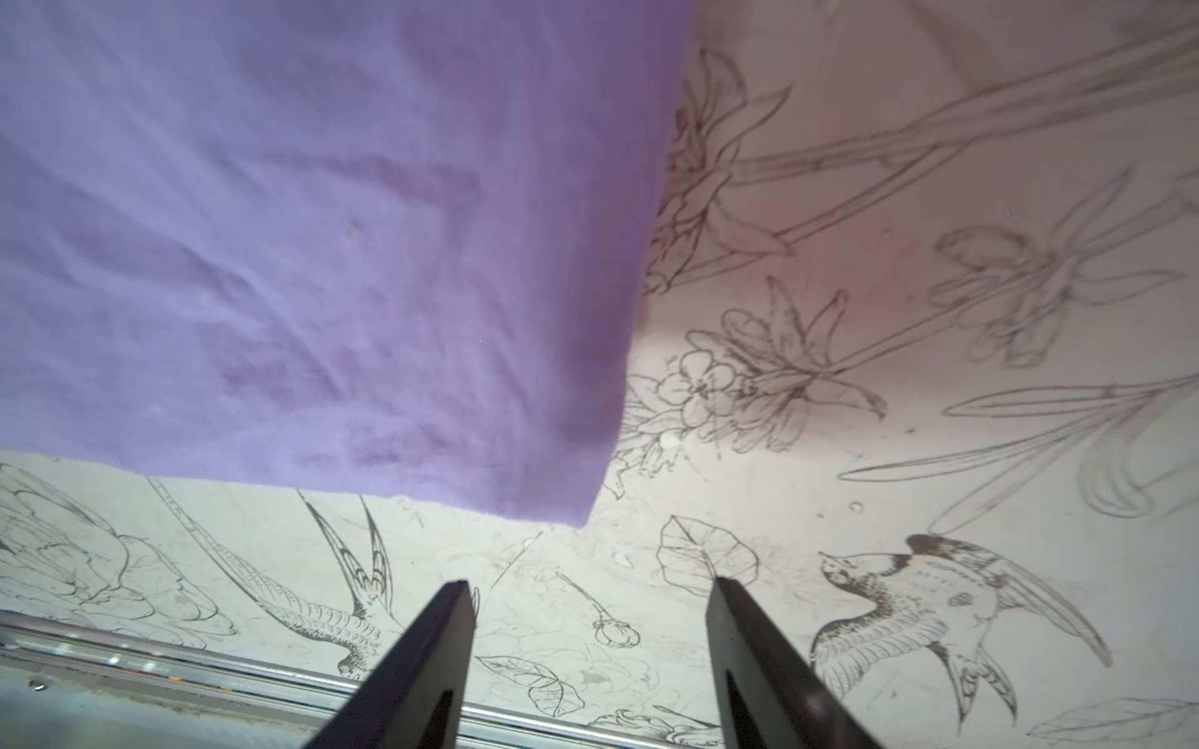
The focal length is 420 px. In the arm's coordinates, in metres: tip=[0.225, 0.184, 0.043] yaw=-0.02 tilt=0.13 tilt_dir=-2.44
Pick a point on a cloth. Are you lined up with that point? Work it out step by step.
Cloth: pixel (326, 204)
Where the gripper would land: (605, 479)
Offset right in the picture ≈ -0.054 m
Offset up in the picture ≈ 0.076 m
Picture right, in the arm's axes = (cos(yaw), sin(yaw)) = (cos(-0.02), sin(-0.02)) = (1.000, -0.020)
Picture up, in the arm's axes = (-sin(yaw), cos(yaw)) = (0.020, 1.000)
Move = offset right * picture right + offset up * picture up = -0.054 * (1.000, -0.020) + 0.076 * (0.020, 1.000) = (-0.052, 0.077) m
Goal = tip + move = (0.225, 0.184) + (-0.052, 0.077) = (0.173, 0.261) m
Distance to move = sqrt((-0.052)^2 + 0.077^2) = 0.093 m
Lined up (within 0.02 m)? 0.093 >= 0.02, so no
